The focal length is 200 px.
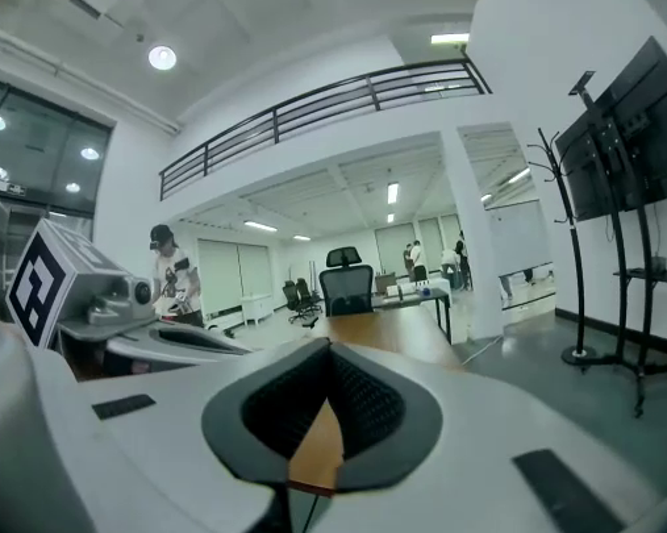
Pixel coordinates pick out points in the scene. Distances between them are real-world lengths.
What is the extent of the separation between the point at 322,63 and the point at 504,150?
3454mm

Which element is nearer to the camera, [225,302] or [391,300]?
[391,300]

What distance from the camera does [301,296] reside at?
5589 millimetres

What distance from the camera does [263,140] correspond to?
96.16 inches

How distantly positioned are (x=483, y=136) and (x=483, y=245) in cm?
187.0

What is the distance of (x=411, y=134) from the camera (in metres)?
1.821

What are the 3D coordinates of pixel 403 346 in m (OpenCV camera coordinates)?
(0.225, 0.265, 0.618)

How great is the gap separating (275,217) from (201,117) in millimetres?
2656

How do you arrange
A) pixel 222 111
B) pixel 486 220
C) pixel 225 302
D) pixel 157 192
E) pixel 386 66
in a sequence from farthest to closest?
pixel 225 302 > pixel 157 192 > pixel 222 111 > pixel 386 66 > pixel 486 220

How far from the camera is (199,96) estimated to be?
104.49 inches

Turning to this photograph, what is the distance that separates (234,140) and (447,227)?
5466 mm

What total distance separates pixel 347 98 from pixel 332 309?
2.663 meters

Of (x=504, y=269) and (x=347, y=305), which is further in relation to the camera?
(x=504, y=269)

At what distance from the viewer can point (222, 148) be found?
268.4 centimetres

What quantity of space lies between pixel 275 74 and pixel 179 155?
2516mm

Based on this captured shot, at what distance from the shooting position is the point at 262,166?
232.6 centimetres

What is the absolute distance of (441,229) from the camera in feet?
16.758

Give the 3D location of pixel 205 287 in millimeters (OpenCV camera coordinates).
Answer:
(-3199, 586, 4551)

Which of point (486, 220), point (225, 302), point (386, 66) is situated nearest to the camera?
point (486, 220)

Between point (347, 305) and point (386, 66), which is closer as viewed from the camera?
point (347, 305)

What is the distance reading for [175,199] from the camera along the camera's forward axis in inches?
112.45

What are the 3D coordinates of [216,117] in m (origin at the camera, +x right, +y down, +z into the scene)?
(-2.216, -2.714, 2.792)

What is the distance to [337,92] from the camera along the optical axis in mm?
2137
